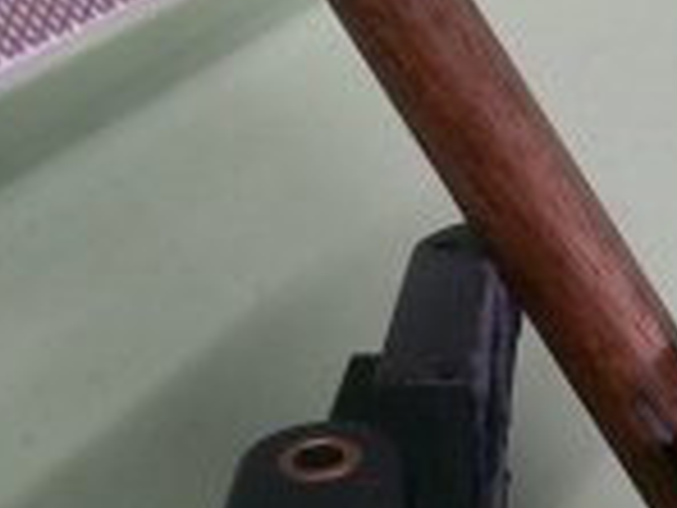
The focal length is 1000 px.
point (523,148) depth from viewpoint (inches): 3.3
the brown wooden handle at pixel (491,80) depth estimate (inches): 3.4
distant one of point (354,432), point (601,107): point (601,107)
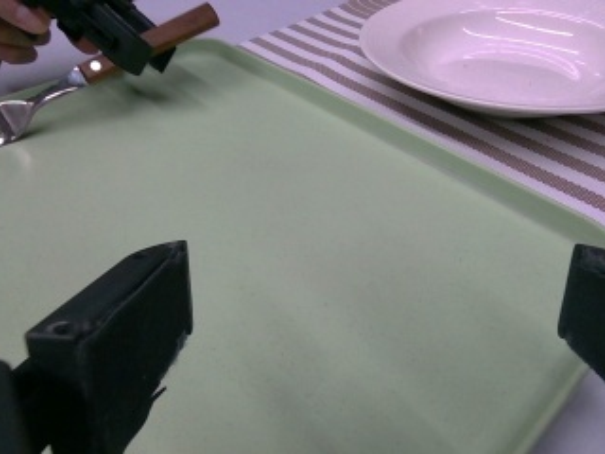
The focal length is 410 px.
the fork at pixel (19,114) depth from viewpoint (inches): 11.7
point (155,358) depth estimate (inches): 3.0
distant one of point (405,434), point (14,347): point (14,347)
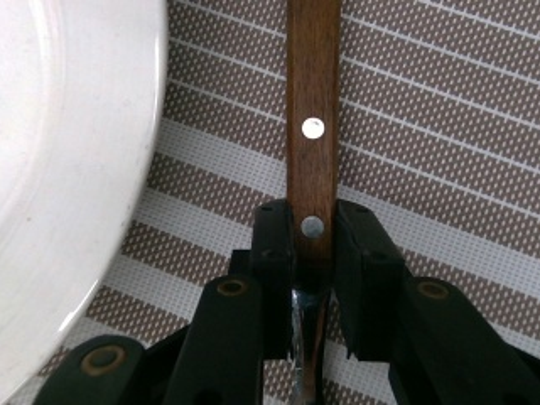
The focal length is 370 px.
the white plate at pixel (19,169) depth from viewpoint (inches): 4.3
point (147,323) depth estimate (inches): 4.5
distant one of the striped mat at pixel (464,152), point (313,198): striped mat at pixel (464,152)
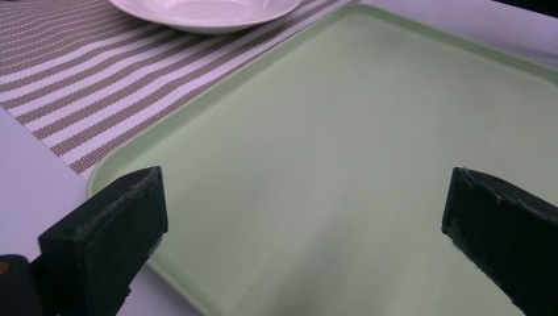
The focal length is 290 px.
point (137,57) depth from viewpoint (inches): 10.5
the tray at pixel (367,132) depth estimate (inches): 8.9
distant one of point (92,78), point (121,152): point (92,78)
